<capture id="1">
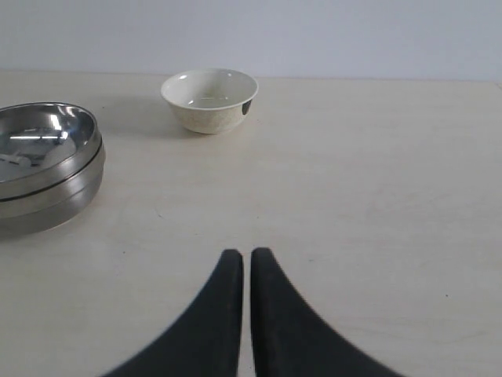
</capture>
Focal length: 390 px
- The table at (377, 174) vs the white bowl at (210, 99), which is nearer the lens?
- The table.
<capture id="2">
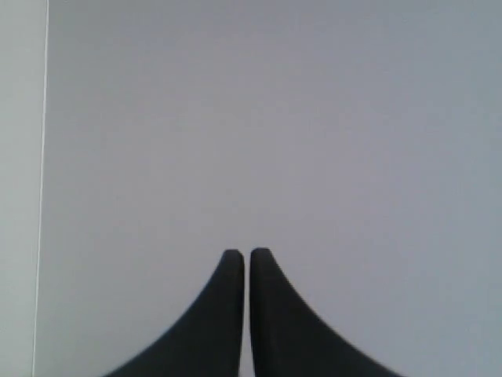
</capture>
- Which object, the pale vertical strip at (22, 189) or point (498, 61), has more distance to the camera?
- The pale vertical strip at (22, 189).
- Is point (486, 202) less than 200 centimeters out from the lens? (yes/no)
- Yes.
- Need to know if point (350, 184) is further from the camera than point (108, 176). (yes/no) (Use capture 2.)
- No.
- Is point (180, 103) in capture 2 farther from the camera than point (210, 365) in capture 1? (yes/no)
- Yes.
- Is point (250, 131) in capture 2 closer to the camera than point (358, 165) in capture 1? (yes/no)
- No.
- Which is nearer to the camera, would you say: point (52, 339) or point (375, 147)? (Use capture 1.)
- Point (52, 339).
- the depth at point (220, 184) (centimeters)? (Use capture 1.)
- 41.8 centimeters.
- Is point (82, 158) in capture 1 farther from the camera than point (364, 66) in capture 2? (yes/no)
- No.
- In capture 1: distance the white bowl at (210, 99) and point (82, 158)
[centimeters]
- 25.9 centimeters.
